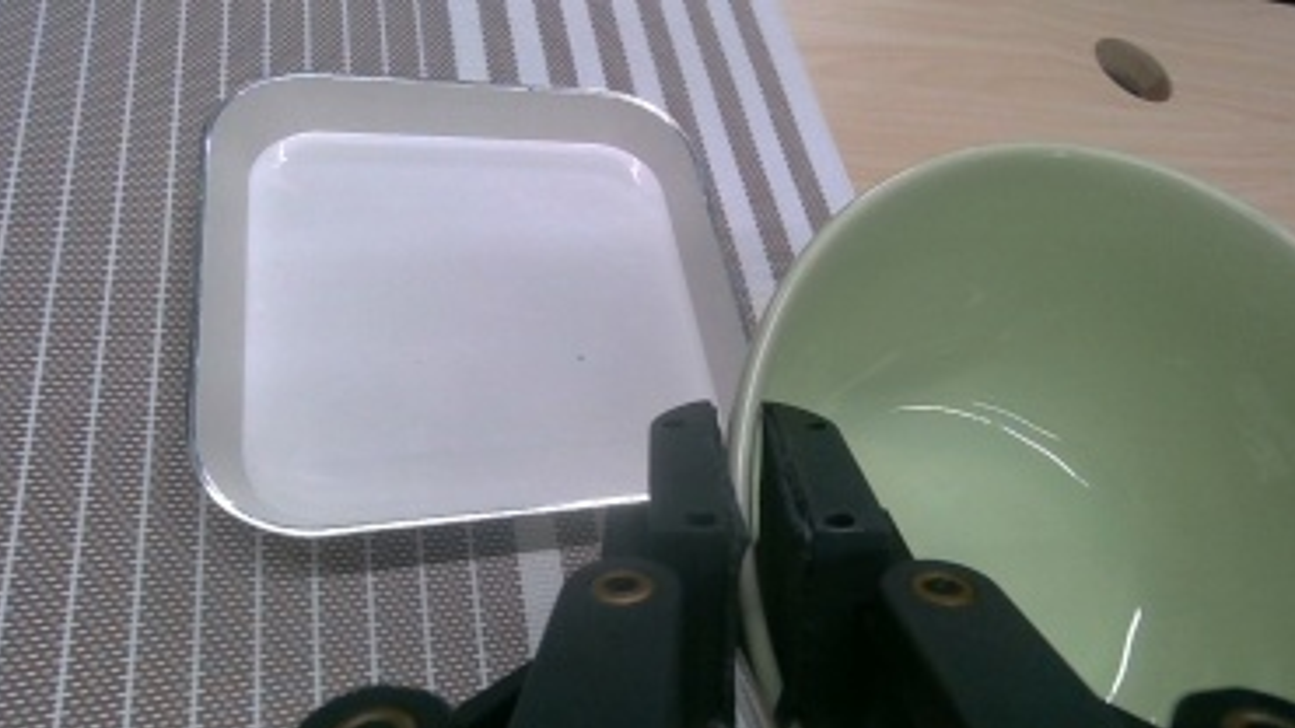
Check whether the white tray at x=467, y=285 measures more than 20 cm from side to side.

nope

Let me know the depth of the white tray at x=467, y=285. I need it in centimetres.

The white tray at x=467, y=285 sits about 23.5 cm away.

